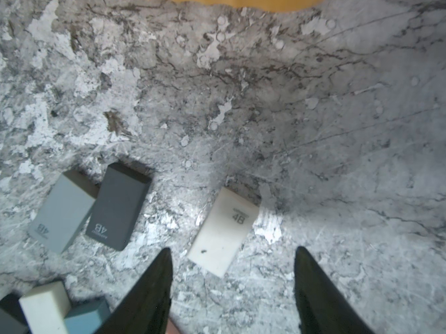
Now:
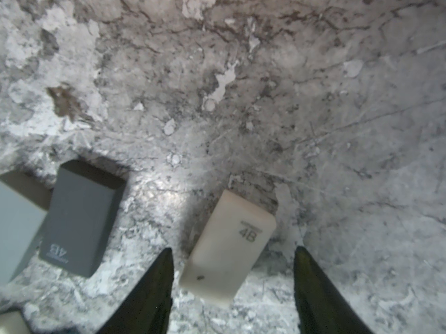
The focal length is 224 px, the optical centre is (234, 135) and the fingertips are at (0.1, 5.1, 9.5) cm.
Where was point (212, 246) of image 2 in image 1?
[212, 229]
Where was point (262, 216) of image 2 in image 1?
[250, 207]
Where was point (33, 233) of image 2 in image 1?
[84, 215]
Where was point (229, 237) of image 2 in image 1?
[225, 222]
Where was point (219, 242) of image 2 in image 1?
[217, 226]
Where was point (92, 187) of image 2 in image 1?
[130, 181]
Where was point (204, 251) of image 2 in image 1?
[207, 232]
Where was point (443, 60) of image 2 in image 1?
[372, 99]
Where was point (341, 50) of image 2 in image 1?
[303, 91]
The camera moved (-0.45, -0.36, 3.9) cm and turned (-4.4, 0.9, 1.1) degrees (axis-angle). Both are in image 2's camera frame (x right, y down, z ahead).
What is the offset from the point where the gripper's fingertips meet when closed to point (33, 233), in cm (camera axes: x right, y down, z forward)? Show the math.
Match in image 1: (84, 215)
Lens distortion: small
Corrected for the turn = (84, 215) rotated by (4.4, -0.9, -1.1) degrees = (84, 200)
Parallax in x = 84 - 33 = 51 px
Pixels from centre = 84 - 234 = -150 px
Depth = (focal length * move right - pixels from centre * move ahead) / parallax = (224 * (-0.45) - (-150) * 3.9) / 51 = (-100.8 - (-585)) / 51 = 484.2 / 51 = 9.5 cm
Right of the camera: about -8.5 cm
Down from the camera: about 3.9 cm
Offset = (right, down, depth) - fingertips = (-8.5, 3.9, 9.5) - (0.1, 5.1, 9.5) = (-8.6, -1.2, 0.0) cm
Would the fingertips close on that exact spot? no
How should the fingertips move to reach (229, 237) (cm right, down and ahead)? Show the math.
Match in image 1: (225, 222)
Lens distortion: small
Corrected for the turn = (225, 222) rotated by (4.4, -0.9, -1.1) degrees = (223, 203)
Parallax in y = 203 - 237 = -34 px
Pixels from centre = 203 - 135 = 68 px
Depth = (focal length * move down - pixels from centre * move ahead) / parallax = (224 * (-0.36) - 68 * 3.9) / (-34) = (-80.64 - 265.2) / (-34) = -345.84 / (-34) = 10.2 cm
Right of the camera: about -0.2 cm
Down from the camera: about 4.3 cm
Offset = (right, down, depth) - fingertips = (-0.2, 4.3, 10.2) - (0.1, 5.1, 9.5) = (-0.3, -0.8, 0.7) cm
Would the fingertips close on that exact spot? maybe
